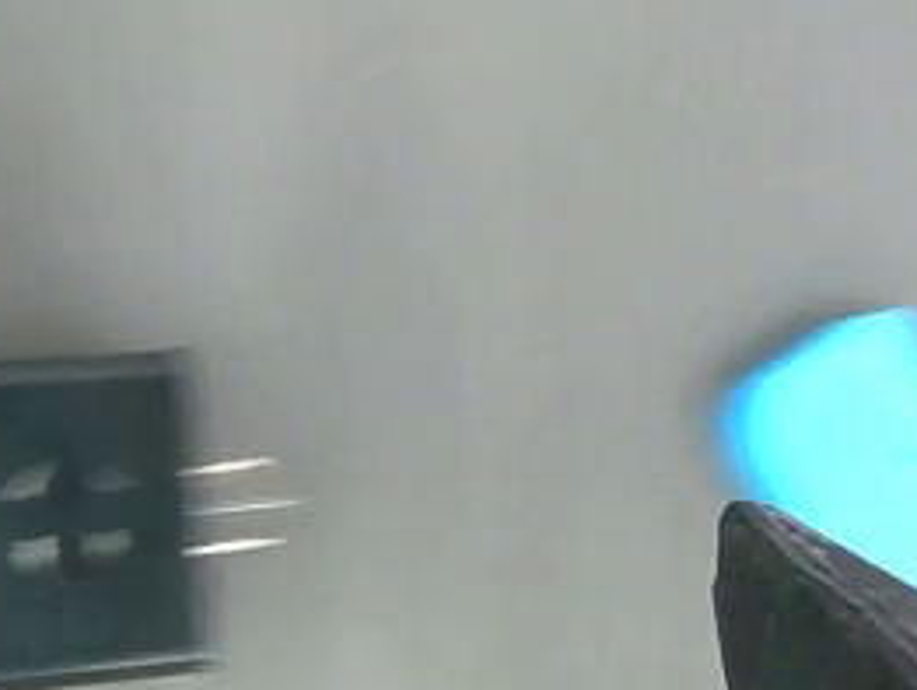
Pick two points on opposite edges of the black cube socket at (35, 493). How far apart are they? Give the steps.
True size: about 5.8 cm
Opposite edges: (25, 362), (51, 683)
Size in pixels = sqrt((51 - 25)^2 + (683 - 362)^2) = 322 px
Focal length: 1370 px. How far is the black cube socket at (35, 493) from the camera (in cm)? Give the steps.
Distance from the camera = focal length * true size / size in pixels = 1370 * 5.8 / 322 = 24.7 cm
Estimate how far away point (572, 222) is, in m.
0.341
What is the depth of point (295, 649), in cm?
31.2
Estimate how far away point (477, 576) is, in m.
0.324
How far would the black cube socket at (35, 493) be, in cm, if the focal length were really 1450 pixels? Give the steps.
Distance from the camera = focal length * true size / size in pixels = 1450 * 5.8 / 322 = 26.1 cm
